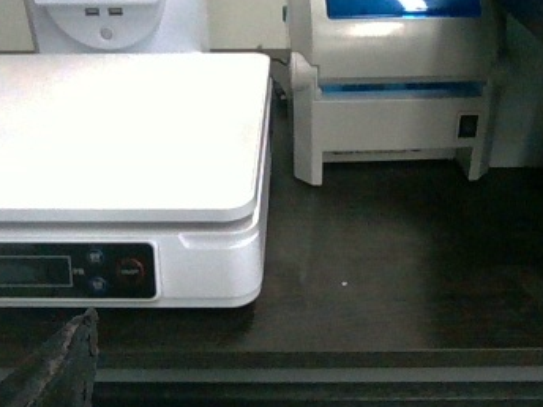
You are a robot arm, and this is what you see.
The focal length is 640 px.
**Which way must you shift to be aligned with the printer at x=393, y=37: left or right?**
right

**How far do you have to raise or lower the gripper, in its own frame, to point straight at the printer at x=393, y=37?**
0.078 m down.

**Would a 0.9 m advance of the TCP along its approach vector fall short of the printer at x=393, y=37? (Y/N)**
N.

